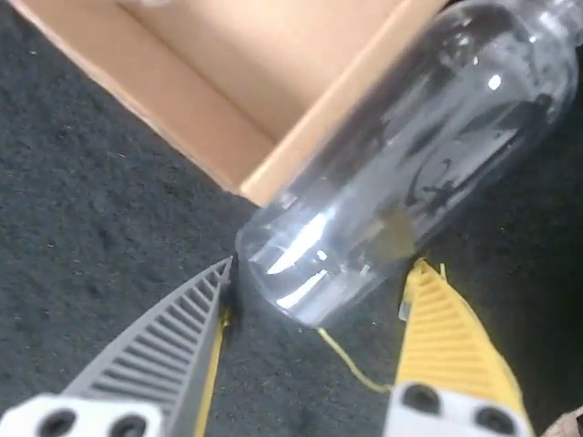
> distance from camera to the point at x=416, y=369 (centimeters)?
8.9 cm
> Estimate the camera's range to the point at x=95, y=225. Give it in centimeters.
18.3 cm
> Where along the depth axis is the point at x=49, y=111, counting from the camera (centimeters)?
17.4 cm
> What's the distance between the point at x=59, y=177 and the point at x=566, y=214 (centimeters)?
19.6 cm
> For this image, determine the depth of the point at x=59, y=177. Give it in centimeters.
18.2 cm
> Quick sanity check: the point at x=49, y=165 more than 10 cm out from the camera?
Yes
